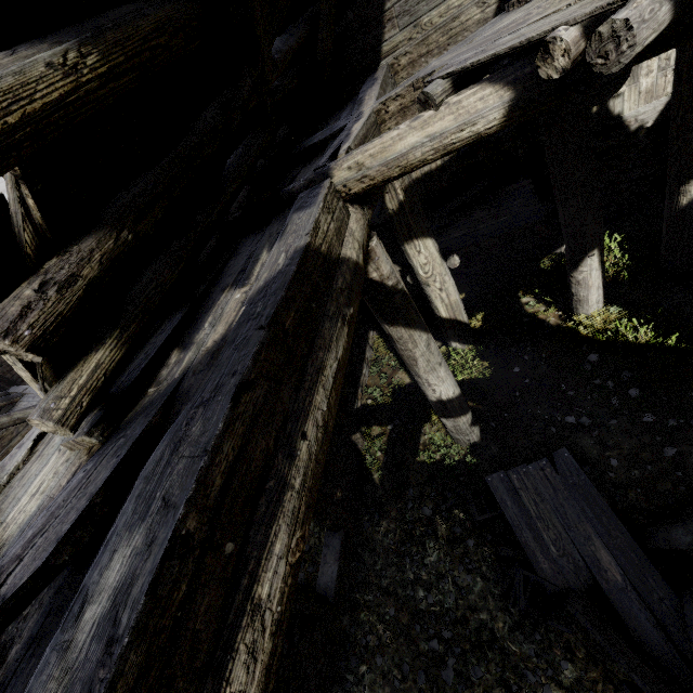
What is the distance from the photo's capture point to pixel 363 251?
347cm

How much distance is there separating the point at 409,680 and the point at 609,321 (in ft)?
23.8

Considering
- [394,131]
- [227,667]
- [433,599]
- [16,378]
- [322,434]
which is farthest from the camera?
[16,378]

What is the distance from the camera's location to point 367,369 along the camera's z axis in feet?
30.0

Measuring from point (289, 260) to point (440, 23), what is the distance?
6156 millimetres

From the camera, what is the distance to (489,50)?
102 inches

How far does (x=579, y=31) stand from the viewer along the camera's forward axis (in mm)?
2057

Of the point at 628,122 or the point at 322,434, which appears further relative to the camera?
the point at 628,122

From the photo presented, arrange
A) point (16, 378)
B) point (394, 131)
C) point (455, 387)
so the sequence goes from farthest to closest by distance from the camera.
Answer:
point (16, 378) → point (455, 387) → point (394, 131)

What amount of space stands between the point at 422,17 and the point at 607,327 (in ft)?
20.9

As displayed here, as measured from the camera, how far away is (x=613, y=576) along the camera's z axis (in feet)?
16.4

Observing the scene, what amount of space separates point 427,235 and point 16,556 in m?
5.90

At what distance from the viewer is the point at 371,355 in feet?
31.2

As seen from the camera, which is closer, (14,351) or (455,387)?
(14,351)

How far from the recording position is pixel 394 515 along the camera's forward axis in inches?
295

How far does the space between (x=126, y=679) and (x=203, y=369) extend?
154 cm

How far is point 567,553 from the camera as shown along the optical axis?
5.34 metres

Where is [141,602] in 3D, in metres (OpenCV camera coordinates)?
(-0.70, 0.88, 1.18)

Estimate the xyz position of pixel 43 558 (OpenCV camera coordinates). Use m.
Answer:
(-1.26, 0.88, 1.45)

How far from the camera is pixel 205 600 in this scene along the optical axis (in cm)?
138

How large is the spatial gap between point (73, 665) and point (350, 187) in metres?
3.62

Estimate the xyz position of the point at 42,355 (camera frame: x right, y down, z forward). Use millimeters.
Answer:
(-1303, 39, 1486)

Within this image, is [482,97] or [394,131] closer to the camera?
[482,97]
